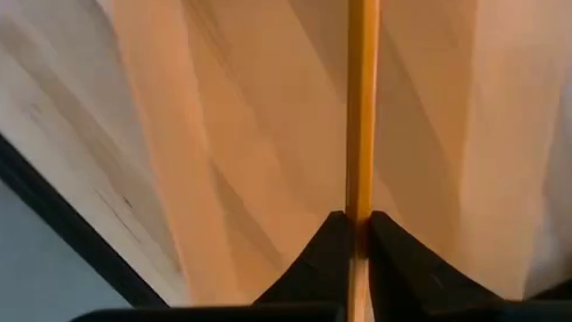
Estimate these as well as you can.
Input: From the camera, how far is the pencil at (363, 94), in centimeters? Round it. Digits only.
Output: 9
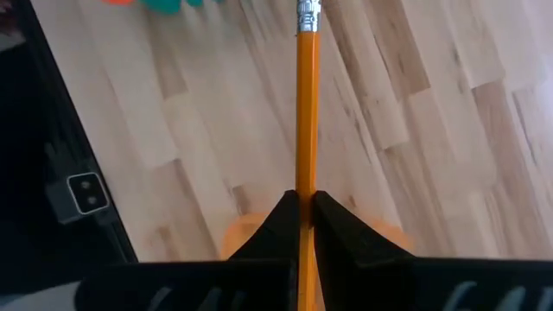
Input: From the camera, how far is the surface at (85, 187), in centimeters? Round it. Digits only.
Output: 30
